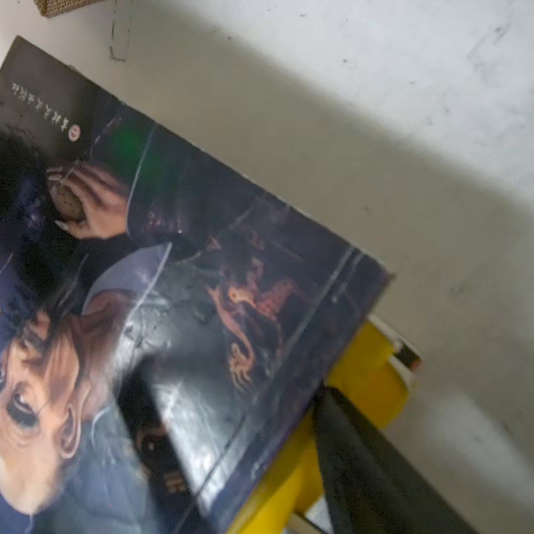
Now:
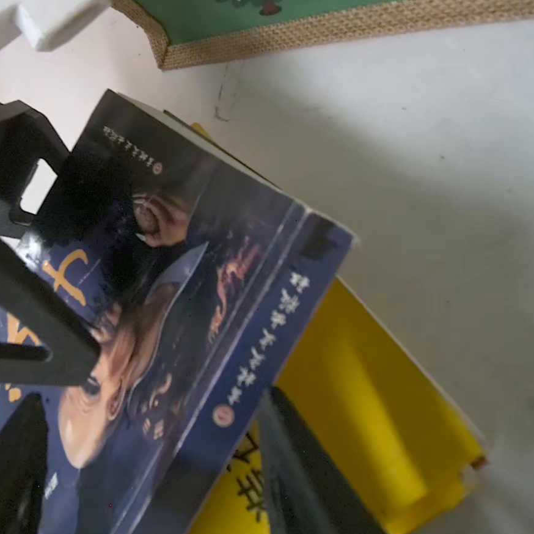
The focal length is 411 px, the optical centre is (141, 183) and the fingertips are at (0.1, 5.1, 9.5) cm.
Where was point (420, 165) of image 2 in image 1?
[326, 74]
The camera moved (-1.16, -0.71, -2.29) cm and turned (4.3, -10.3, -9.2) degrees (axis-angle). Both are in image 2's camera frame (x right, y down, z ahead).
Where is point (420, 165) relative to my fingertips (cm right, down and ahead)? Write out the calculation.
Match in image 1: (326, 74)
Lens distortion: small, but non-square pixels can throw off triangulation
Depth ≈ 16.4 cm
Right of the camera = (x − centre x) × depth ÷ focal length = (420 − 141) × 16.4 ÷ 411 = 11.1 cm
Down from the camera = (y − centre y) × depth ÷ focal length = (165 − 183) × 16.4 ÷ 411 = -0.7 cm
Offset = (right, down, depth) − fingertips = (11.1, -0.7, 16.4) − (0.1, 5.1, 9.5) = (11.0, -5.8, 6.9) cm
Between the fingers? no
